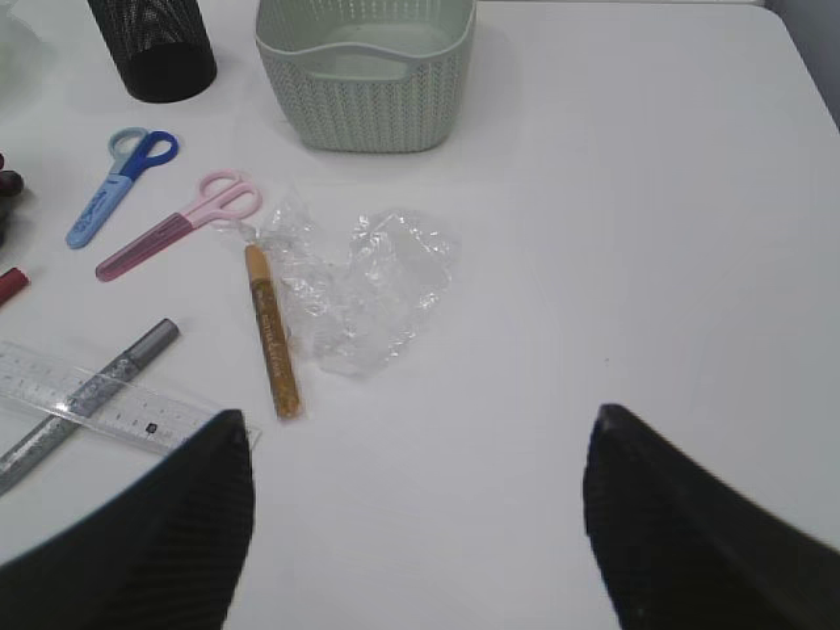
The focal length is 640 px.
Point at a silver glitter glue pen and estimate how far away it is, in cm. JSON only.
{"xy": [54, 429], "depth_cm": 35.5}
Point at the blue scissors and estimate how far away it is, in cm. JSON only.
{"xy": [129, 163], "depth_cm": 48.9}
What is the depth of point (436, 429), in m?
0.361
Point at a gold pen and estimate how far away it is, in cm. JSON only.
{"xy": [276, 348], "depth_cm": 38.1}
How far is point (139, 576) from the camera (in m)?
0.074
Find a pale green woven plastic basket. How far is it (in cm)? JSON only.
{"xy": [365, 72], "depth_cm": 42.9}
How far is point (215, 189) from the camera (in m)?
0.481
